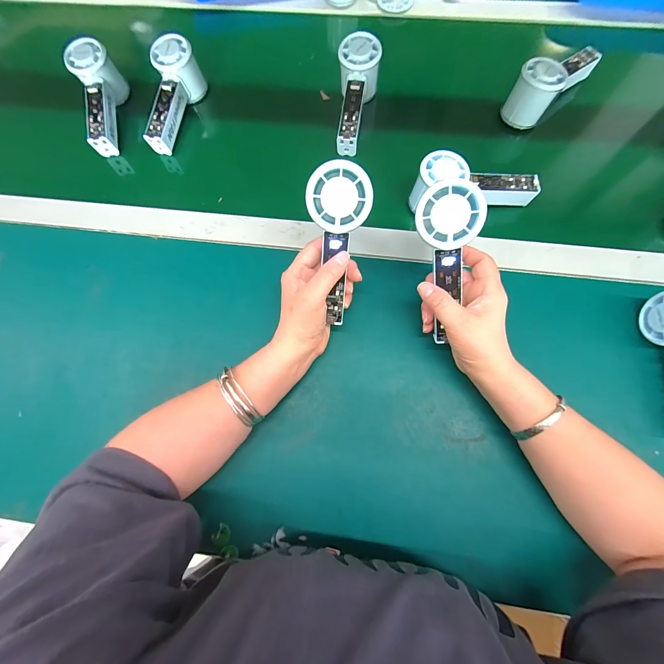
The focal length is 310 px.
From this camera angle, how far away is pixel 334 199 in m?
0.27

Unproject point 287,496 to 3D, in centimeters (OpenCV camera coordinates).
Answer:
(-4.7, 17.3, 32.4)

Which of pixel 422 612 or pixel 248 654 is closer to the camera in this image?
pixel 248 654

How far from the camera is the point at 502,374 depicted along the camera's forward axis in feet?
0.94

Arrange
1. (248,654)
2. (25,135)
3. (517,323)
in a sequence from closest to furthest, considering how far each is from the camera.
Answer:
(248,654) → (517,323) → (25,135)

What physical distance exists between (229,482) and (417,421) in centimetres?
21.2

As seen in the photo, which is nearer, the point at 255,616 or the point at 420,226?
the point at 255,616

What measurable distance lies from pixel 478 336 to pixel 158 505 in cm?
30.4

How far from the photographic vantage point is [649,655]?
18.2cm

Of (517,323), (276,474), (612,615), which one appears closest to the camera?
(612,615)

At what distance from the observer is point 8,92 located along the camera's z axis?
1.10 m

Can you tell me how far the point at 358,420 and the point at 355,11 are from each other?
26.03 inches

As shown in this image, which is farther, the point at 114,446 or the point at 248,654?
the point at 114,446

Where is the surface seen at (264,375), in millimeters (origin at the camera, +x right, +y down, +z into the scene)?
(-66, 42, 300)

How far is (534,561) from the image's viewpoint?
11.75 inches

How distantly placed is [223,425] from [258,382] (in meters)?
0.05

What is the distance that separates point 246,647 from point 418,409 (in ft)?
0.79

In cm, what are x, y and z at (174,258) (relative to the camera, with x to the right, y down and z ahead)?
(-20.6, -9.7, 40.5)

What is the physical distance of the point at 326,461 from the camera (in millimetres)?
333

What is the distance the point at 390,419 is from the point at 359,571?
0.467 ft

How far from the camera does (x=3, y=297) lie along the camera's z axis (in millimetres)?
397

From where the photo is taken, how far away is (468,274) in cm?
31.5

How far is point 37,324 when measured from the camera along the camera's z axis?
1.253 feet
